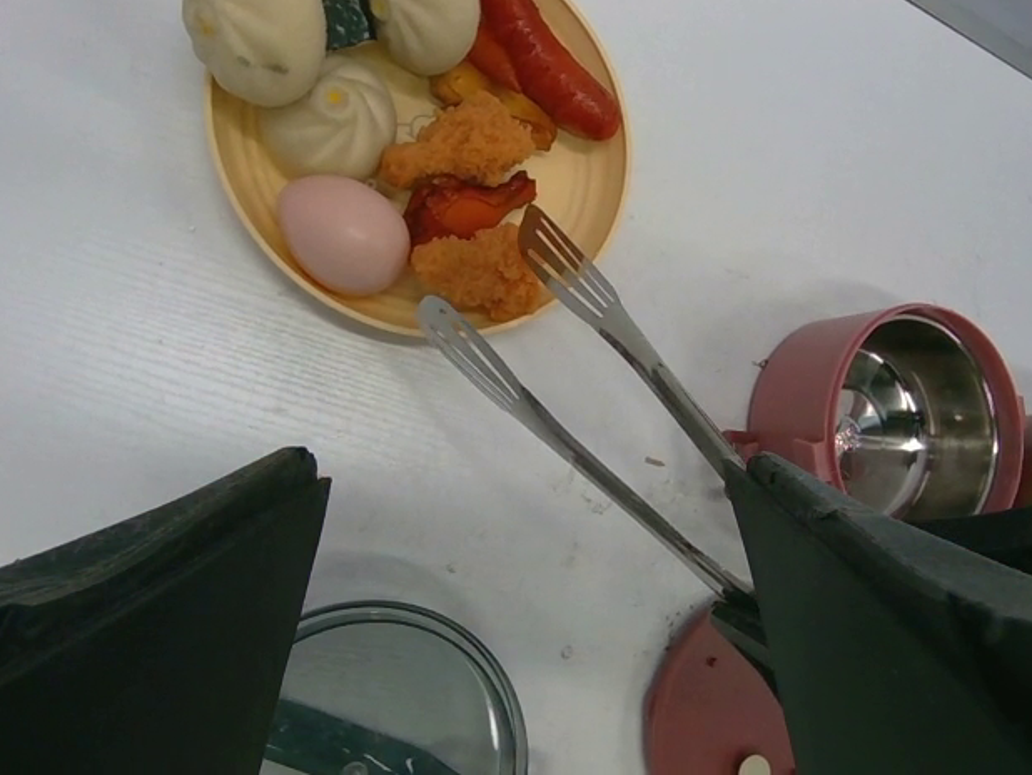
If the camera were level and pointing due north, would the food located at column 254, row 22 be toward the east or west?
A) west
B) east
A
Treating the image as a 2D array with row 0 at the bottom, is the whitish egg located at column 343, row 227 in a higher-numbered row than the food located at column 254, row 22?
A) yes
B) no
B
